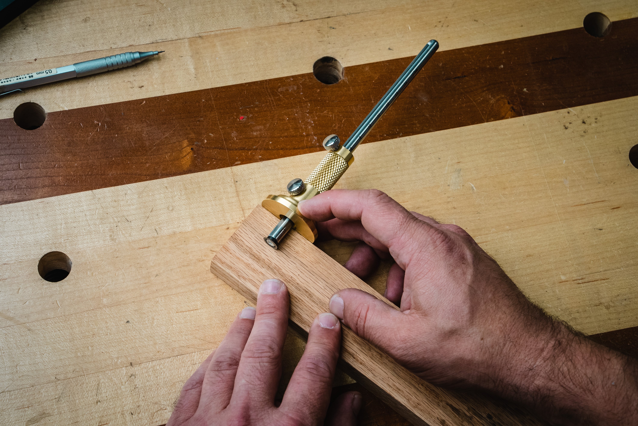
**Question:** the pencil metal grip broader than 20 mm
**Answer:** no

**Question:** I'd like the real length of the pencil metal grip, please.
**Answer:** Maybe 50 mm.

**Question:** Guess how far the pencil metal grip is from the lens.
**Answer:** It's about 311 mm away.

